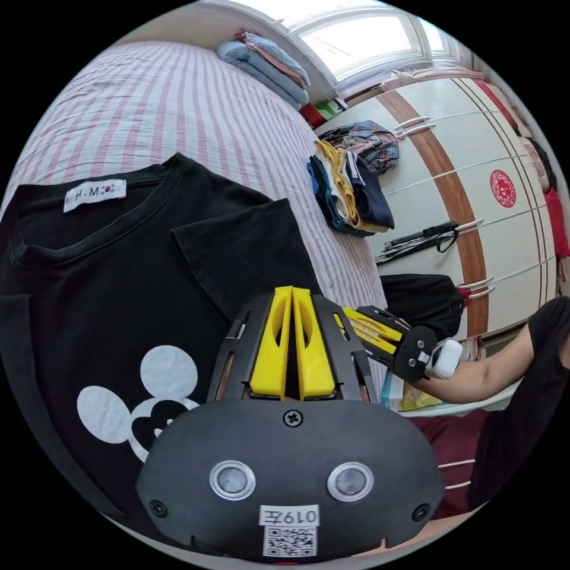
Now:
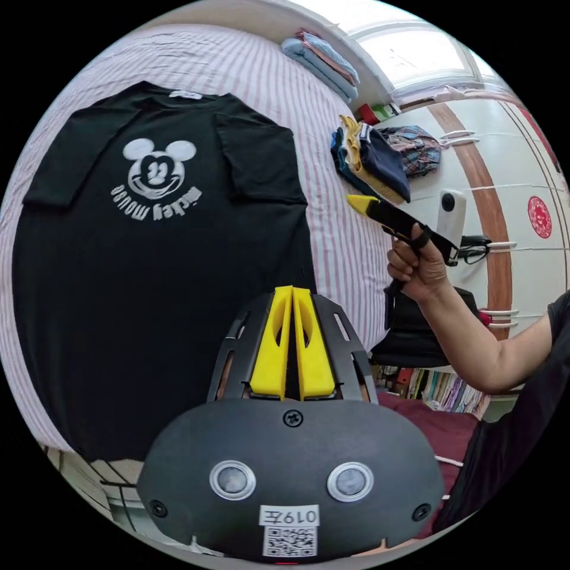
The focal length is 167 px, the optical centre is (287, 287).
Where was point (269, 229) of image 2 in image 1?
hidden
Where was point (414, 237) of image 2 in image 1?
moved
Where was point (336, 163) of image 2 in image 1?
[327, 217]
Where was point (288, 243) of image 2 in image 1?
hidden
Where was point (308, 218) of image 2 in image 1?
hidden
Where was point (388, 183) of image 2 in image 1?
[381, 224]
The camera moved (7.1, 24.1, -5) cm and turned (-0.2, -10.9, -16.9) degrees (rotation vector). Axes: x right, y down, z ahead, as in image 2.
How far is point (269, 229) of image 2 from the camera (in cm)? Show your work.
In image 1: hidden, so can't triangulate
Depth ~ 25.7 cm
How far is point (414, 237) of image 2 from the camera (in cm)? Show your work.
In image 1: it moved, so can't triangulate
Depth ~ 16.9 cm
